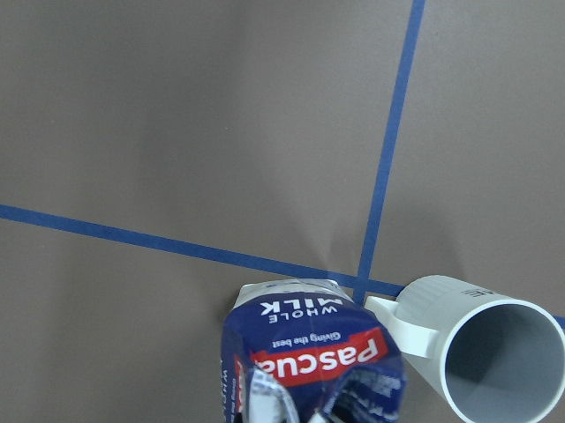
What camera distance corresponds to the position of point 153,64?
0.309 meters

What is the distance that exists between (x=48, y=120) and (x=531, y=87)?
383 millimetres

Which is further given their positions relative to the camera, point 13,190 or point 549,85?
point 549,85

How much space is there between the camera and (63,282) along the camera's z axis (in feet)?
1.010

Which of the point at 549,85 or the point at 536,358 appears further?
the point at 549,85

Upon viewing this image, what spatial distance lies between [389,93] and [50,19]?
0.262 metres

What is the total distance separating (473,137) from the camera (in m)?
0.337

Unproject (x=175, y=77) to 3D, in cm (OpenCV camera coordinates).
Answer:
(-8.2, -10.4, 31.1)

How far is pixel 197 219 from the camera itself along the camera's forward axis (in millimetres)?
316

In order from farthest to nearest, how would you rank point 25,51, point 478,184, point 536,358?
1. point 478,184
2. point 25,51
3. point 536,358

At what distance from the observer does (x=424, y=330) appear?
9.73 inches

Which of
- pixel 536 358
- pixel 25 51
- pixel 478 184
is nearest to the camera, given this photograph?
pixel 536 358

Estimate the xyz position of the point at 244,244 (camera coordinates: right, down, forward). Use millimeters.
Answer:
(-30, 24, 320)

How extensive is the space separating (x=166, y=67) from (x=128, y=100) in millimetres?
38

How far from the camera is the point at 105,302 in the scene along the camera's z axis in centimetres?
31.1

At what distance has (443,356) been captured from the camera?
0.772ft

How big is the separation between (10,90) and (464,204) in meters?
0.361

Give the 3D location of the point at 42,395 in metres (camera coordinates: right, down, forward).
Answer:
(-0.182, 0.138, 0.309)

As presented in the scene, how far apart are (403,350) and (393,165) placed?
14.8 centimetres

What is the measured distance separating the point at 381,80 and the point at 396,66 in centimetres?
1.7

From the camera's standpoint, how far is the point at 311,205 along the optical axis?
325 mm

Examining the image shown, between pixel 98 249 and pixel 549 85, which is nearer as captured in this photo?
pixel 98 249

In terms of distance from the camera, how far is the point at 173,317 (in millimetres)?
317
